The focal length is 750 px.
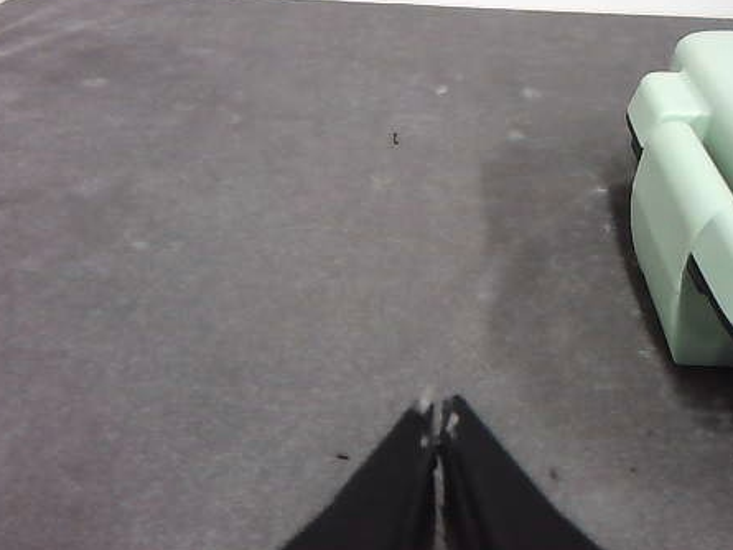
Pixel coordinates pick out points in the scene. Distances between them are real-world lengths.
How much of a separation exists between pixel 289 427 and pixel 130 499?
2.17 inches

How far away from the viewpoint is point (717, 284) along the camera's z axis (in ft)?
0.76

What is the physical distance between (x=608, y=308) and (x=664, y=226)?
55mm

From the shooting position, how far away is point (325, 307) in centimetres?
32.8

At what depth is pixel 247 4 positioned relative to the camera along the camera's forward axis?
674mm

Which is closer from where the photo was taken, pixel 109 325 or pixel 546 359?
pixel 546 359

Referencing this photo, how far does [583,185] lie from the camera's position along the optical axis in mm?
411

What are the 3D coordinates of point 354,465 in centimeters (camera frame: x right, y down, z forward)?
(-0.4, 6.5, 26.1)

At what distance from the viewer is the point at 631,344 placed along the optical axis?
305 mm

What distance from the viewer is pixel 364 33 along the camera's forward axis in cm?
61.3

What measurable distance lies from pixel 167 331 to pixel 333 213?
110mm

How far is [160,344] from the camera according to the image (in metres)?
0.31

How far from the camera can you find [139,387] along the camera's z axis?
29.2 centimetres

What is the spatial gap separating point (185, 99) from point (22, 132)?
0.319 ft

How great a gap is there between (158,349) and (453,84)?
1.010 ft

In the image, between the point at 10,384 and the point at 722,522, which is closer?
the point at 722,522

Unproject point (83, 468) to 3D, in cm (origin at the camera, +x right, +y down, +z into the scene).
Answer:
(-9.3, 6.4, 26.3)

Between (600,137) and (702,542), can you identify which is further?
(600,137)

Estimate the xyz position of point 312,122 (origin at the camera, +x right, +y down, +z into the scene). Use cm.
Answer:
(-3.4, -9.6, 47.3)

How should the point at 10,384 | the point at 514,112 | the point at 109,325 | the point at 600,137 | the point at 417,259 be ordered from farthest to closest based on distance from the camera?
the point at 514,112 → the point at 600,137 → the point at 417,259 → the point at 109,325 → the point at 10,384

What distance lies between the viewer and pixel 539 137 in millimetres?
459

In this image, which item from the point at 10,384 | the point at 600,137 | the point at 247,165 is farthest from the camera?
the point at 600,137

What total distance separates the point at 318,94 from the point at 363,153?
0.09 metres
